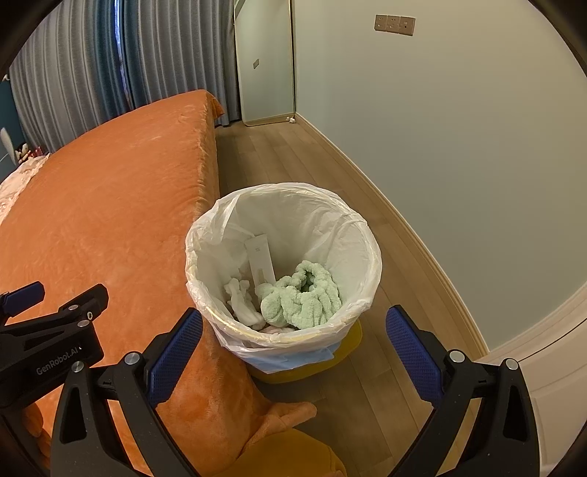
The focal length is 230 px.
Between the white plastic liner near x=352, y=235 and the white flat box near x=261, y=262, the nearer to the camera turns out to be the white plastic liner.
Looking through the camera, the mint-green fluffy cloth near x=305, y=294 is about 33.0 centimeters away.
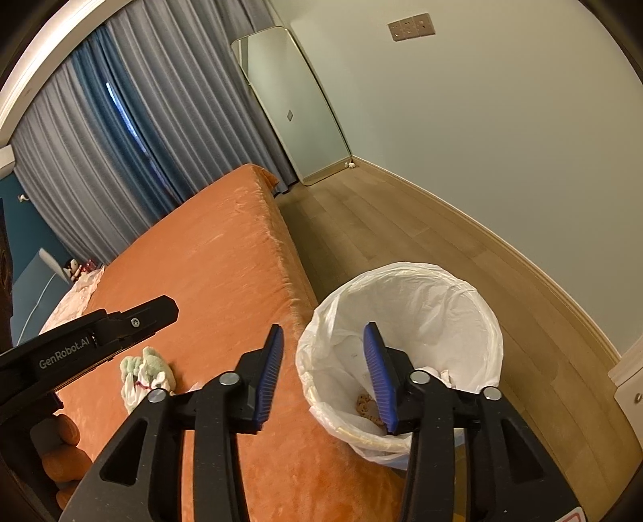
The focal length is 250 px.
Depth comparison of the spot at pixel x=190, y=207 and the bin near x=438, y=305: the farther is the spot at pixel x=190, y=207.
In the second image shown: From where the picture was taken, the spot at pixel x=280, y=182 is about 194.8 centimeters away.
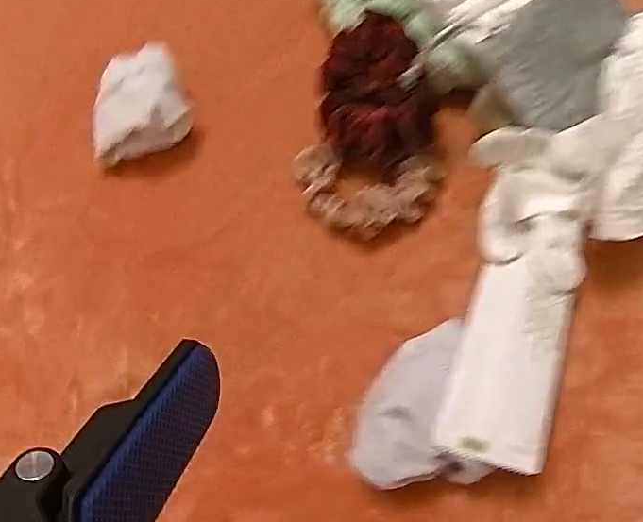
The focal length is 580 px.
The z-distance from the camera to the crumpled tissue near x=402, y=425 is 21.8 centimeters.
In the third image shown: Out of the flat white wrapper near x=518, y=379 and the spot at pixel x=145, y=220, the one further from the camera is the spot at pixel x=145, y=220.
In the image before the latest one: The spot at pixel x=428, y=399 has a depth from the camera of 7.0 centimeters.
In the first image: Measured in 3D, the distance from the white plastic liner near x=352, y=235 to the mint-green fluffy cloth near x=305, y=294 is 11.4 centimeters.
